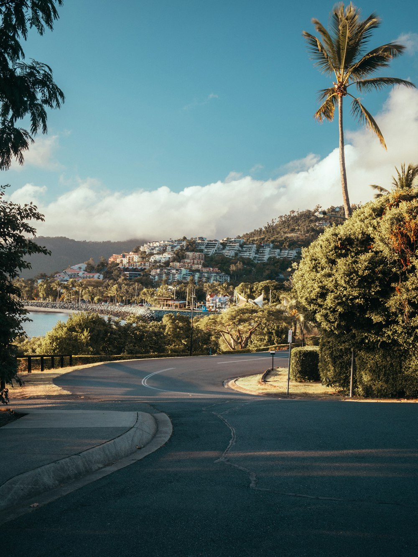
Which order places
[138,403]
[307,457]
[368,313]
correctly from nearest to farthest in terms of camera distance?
[307,457]
[138,403]
[368,313]

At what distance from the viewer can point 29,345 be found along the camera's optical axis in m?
52.6

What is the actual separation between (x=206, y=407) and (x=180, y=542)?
8203 mm

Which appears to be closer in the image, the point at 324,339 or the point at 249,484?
the point at 249,484

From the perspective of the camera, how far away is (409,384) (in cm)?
1512

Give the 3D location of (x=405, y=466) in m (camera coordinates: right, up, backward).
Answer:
(2.58, -2.47, -5.70)

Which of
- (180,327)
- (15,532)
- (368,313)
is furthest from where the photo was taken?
(180,327)

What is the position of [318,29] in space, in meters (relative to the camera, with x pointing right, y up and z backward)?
(5.09, 11.59, -20.17)

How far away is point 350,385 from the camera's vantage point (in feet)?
55.1

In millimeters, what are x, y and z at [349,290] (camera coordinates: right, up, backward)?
(4811, -409, -14867)

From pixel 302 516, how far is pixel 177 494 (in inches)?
51.7

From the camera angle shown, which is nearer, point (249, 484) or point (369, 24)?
point (249, 484)

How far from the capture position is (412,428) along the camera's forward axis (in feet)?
26.3

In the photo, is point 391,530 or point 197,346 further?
point 197,346

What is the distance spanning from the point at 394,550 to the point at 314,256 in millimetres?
14034

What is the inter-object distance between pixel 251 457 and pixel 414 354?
35.9ft

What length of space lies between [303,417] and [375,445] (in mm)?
2619

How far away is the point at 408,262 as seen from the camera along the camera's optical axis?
14703 millimetres

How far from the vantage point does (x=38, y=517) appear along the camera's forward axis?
3.97 metres

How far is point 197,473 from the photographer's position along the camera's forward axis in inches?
211

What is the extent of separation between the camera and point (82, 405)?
11789mm

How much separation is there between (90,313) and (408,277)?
125 ft

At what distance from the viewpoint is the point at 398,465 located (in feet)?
18.9
